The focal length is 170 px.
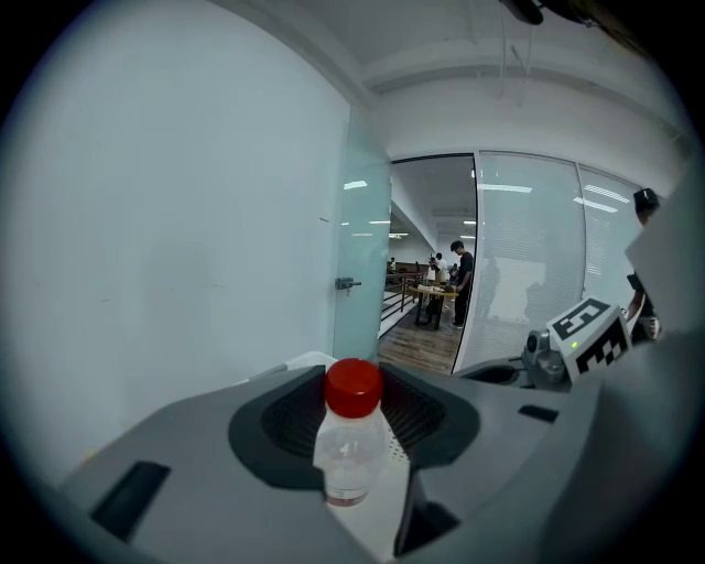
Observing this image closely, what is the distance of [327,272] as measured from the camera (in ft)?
3.618

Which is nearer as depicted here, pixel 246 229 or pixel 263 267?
pixel 246 229

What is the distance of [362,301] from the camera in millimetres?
1404

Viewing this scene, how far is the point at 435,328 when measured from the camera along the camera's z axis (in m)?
3.022

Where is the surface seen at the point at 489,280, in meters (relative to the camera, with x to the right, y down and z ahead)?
(1.229, -0.024, 1.237)

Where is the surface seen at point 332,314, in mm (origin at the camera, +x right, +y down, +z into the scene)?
(-144, 229, 1191)

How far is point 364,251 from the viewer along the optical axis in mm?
1331

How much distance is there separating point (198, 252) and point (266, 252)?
0.954ft

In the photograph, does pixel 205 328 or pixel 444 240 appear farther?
pixel 444 240

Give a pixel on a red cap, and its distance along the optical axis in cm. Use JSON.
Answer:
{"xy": [355, 389], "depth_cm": 8.0}

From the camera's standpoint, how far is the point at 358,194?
1163 millimetres

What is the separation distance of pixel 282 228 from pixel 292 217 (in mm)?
87

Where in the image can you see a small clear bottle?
[349,451]

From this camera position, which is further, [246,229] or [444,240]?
[444,240]

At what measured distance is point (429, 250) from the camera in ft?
12.579

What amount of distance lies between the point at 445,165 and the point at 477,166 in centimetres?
50.4

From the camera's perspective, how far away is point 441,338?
260.3cm

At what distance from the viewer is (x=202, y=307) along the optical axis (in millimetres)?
503

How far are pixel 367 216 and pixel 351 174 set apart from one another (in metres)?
0.353
